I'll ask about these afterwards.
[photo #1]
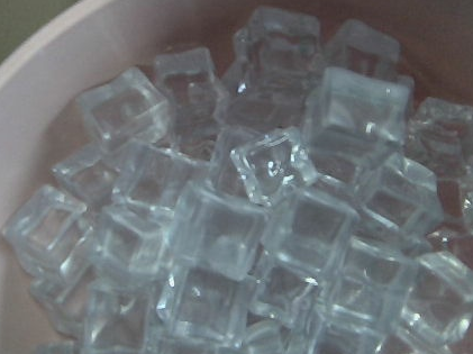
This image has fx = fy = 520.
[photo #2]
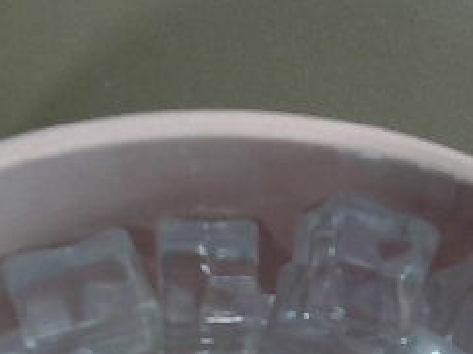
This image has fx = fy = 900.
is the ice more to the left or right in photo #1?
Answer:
left
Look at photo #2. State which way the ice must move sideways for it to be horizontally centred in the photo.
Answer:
right
